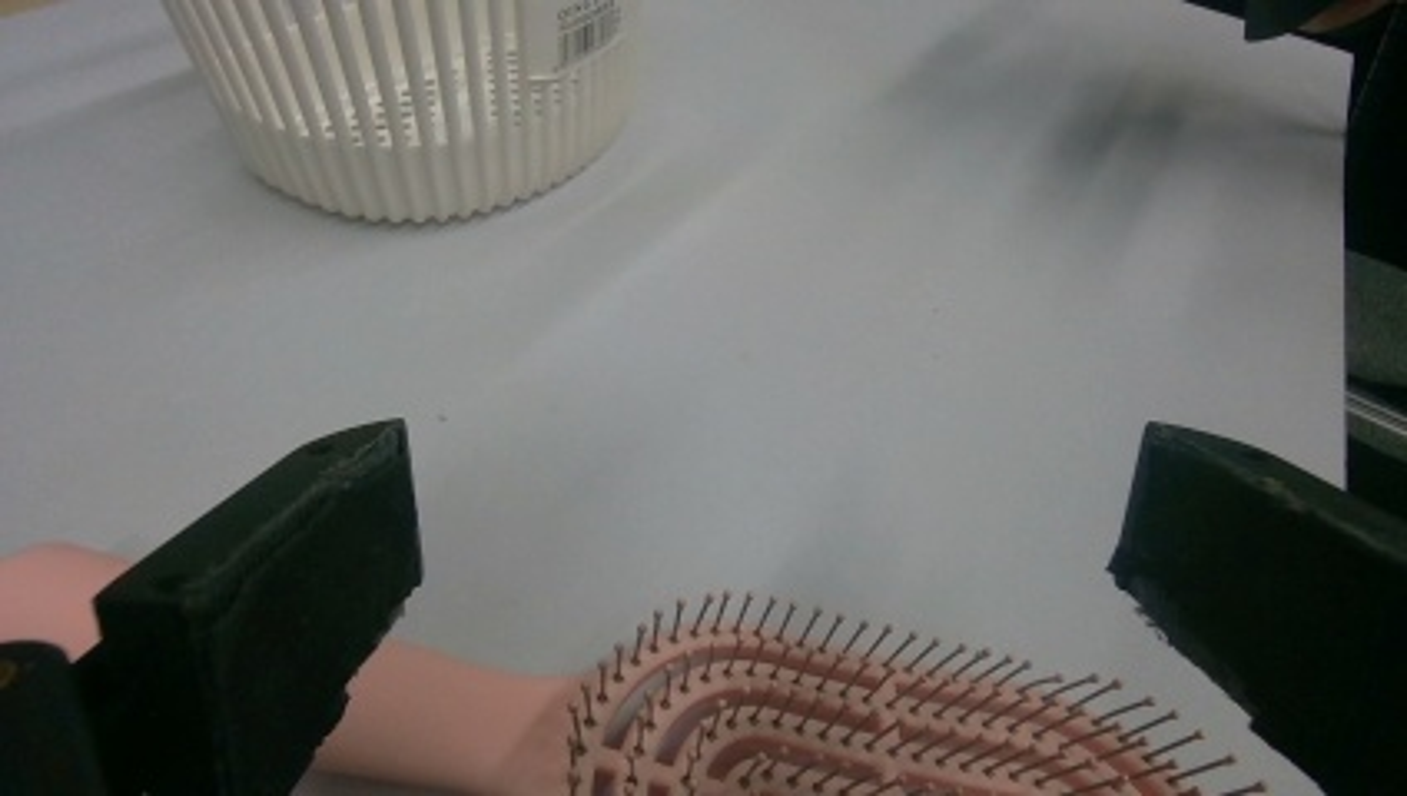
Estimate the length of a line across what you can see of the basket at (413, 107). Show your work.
True size ≈ 13.2 cm
Edge pixels: (220, 111), (628, 111)
Size in pixels = 628 - 220 = 408 px
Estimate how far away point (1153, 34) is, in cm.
42.7
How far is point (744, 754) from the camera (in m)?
0.140
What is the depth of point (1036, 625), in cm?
17.6
